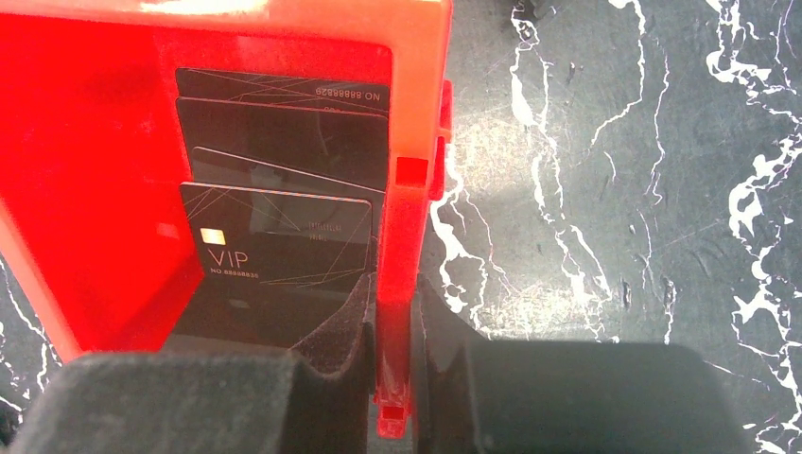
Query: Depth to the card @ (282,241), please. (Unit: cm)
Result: 18.0 cm
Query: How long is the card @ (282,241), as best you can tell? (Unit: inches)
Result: 3.1 in
